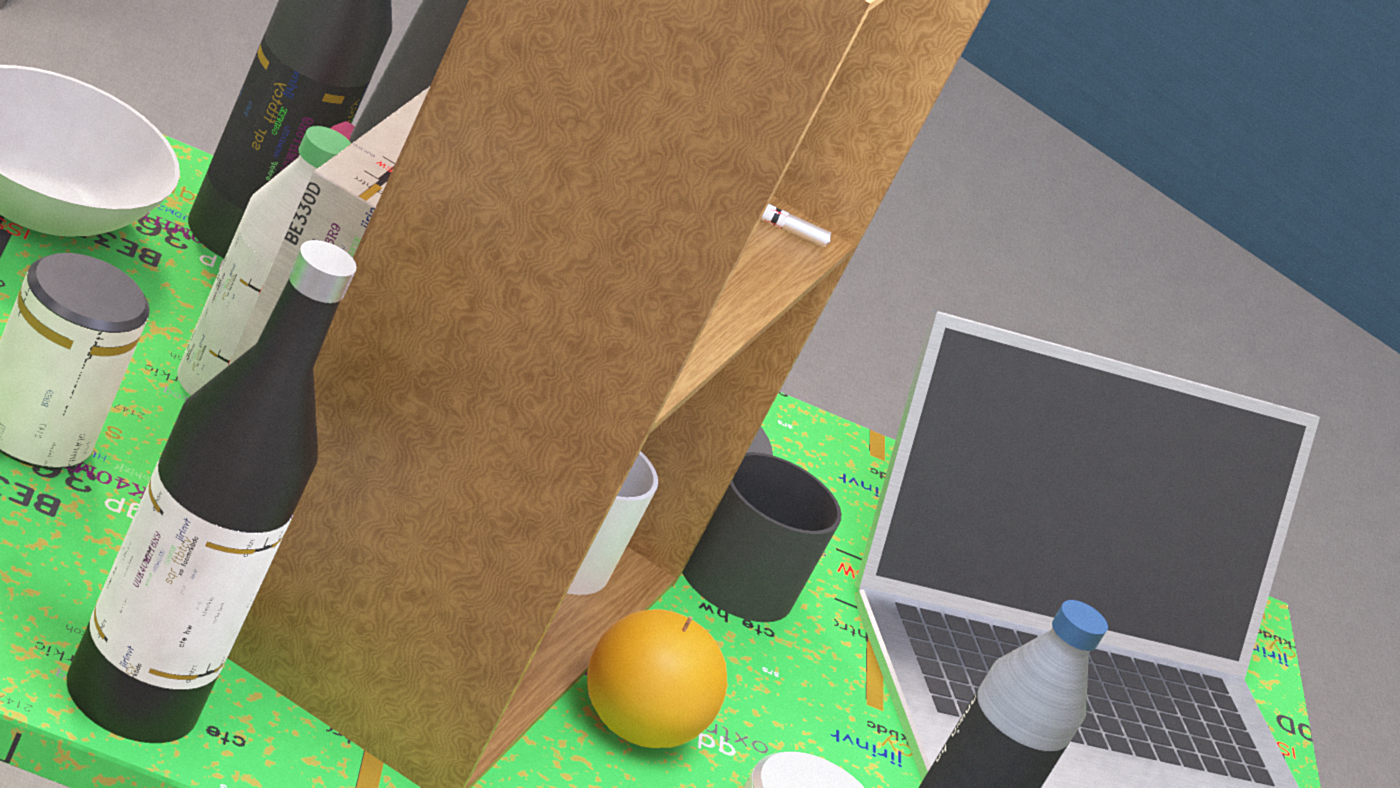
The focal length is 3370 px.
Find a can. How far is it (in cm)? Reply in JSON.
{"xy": [65, 357], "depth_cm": 193.9}
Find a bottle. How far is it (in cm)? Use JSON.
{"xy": [1023, 709], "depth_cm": 196.7}
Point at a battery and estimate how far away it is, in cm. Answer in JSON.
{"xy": [796, 226], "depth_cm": 201.4}
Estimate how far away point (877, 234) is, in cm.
486.5
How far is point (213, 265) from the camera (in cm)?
225.3
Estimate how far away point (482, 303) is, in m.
1.772
